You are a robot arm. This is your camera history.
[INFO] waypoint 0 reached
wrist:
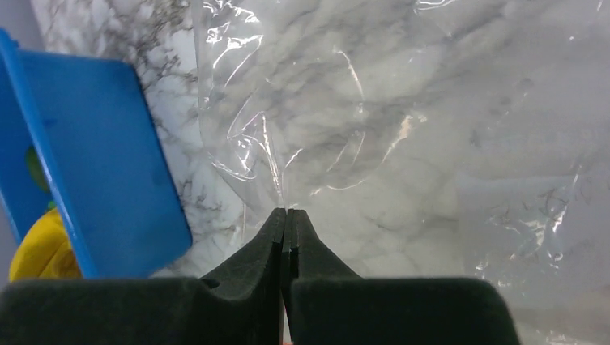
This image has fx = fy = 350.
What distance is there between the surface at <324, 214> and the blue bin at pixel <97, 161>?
About 24.5 centimetres.
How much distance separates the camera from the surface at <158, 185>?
It's roughly 40.9 centimetres from the lens.
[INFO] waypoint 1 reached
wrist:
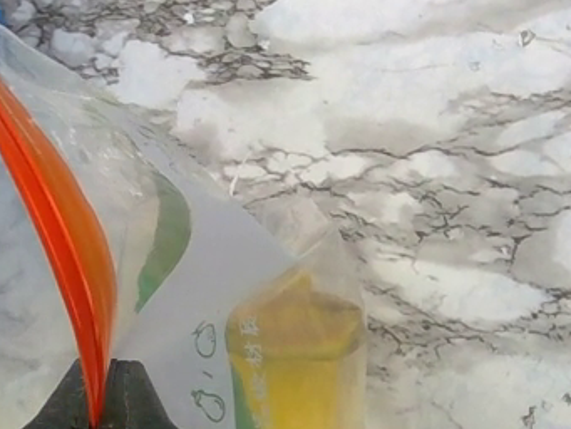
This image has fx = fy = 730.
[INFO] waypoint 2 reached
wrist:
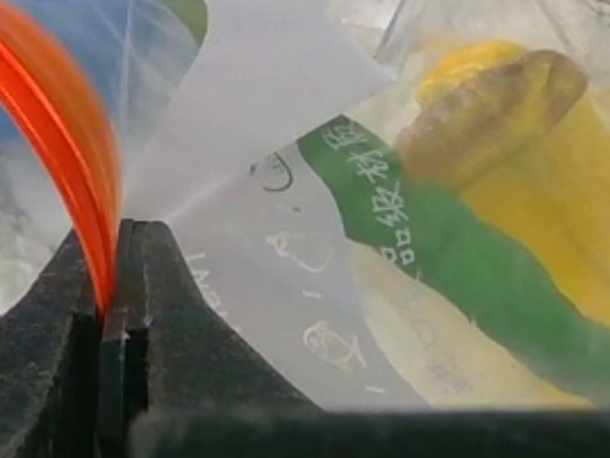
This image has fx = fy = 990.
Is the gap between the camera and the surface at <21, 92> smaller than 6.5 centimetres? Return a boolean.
false
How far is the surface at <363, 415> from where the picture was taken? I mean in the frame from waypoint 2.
The camera is 3.6 centimetres from the surface at <363, 415>.
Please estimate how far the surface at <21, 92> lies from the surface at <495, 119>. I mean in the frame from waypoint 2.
roughly 21.2 centimetres
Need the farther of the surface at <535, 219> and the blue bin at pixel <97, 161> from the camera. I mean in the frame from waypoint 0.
The blue bin at pixel <97, 161> is more distant.
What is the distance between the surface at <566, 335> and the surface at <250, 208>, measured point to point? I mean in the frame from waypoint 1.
roughly 16.0 centimetres
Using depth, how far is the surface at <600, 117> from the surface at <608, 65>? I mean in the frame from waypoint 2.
About 2.5 centimetres apart.
